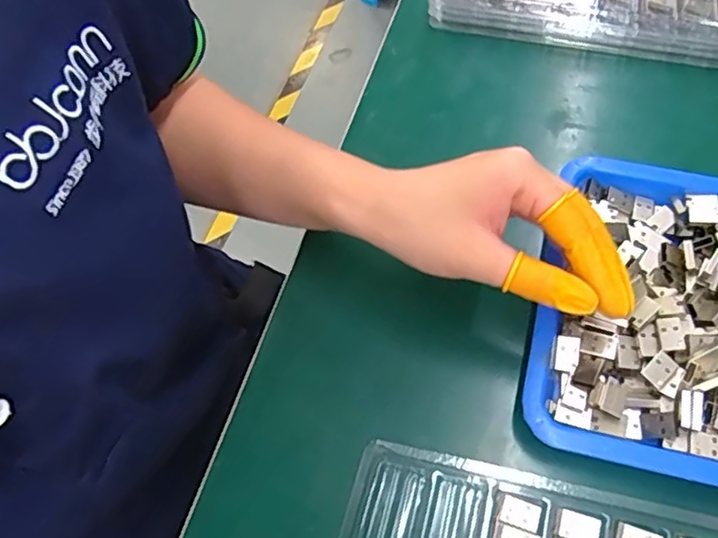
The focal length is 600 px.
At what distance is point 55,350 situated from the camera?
0.220 m

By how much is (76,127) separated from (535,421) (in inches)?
8.98

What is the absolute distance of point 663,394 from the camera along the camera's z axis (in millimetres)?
288

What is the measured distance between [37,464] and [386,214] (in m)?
0.160

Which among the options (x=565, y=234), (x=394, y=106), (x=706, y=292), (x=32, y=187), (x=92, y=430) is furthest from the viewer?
(x=394, y=106)

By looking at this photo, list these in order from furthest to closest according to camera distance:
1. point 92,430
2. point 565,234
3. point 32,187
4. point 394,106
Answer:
1. point 394,106
2. point 565,234
3. point 92,430
4. point 32,187

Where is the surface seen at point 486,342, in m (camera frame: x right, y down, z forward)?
(0.074, 0.041, 0.338)

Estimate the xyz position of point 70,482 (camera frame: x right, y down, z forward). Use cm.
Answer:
(-9.9, 7.4, 23.6)

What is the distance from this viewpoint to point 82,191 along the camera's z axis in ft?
0.750

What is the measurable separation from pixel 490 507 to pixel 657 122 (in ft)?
0.923

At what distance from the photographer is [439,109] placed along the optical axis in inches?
16.05

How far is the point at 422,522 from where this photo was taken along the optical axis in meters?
0.295

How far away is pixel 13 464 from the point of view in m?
0.215

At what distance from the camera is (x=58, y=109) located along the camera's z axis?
0.221 metres

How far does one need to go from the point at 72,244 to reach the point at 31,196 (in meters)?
0.021

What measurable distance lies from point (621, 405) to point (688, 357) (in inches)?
1.64

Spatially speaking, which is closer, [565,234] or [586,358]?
[565,234]

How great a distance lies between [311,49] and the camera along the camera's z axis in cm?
147.9

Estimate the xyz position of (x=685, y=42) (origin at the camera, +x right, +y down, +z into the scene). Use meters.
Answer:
(0.230, -0.160, 0.384)

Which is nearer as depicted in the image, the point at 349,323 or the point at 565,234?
the point at 565,234

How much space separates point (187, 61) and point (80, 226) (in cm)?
16.7

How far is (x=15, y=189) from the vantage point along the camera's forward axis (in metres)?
0.208

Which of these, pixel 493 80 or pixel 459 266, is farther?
pixel 493 80
